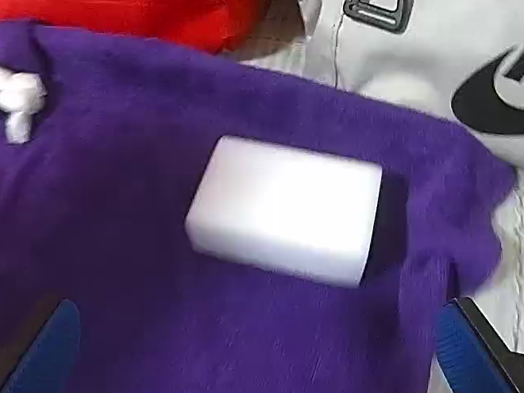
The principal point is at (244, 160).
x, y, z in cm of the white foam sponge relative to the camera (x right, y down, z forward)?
[0.6, 1.6, 21.2]
